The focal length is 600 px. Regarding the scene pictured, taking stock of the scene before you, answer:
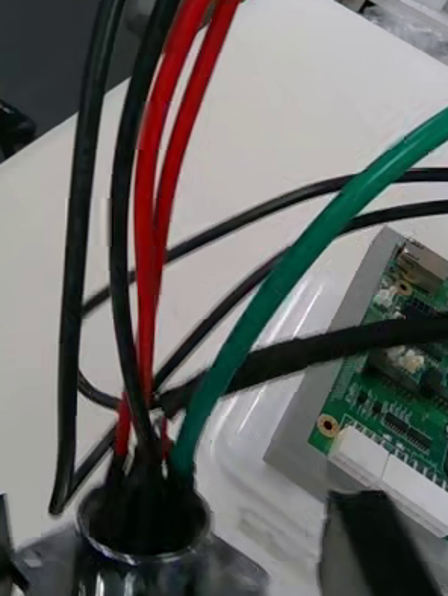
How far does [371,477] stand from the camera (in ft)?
0.778

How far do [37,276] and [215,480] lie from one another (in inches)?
8.52

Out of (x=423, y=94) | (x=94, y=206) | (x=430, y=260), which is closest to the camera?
(x=430, y=260)

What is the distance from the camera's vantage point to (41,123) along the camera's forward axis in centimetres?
155.5

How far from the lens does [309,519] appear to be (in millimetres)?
272

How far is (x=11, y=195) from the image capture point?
458mm

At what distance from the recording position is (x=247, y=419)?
0.293 meters

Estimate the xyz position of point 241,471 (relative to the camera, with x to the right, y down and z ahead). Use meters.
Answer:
(0.007, 0.078, 0.276)

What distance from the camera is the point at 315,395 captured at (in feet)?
0.854

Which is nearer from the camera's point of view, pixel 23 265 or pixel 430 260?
pixel 430 260

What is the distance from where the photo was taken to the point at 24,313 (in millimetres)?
405

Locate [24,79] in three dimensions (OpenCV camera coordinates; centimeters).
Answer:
(-57.7, -63.6, 163.9)

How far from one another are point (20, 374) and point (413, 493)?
9.82 inches

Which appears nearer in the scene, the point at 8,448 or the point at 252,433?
the point at 252,433

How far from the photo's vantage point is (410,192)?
618 millimetres

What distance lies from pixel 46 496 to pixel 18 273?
0.160 meters

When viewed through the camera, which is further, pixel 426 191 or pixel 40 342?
pixel 426 191

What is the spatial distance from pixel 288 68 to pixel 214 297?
1.188 feet

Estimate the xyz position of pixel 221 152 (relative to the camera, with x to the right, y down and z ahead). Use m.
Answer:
(-0.002, -0.139, 0.557)

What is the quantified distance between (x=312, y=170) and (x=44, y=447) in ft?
1.206

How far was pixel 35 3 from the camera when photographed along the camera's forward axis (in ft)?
6.134

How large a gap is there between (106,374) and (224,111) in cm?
32.7

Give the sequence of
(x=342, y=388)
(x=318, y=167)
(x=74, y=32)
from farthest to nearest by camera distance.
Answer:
1. (x=74, y=32)
2. (x=318, y=167)
3. (x=342, y=388)
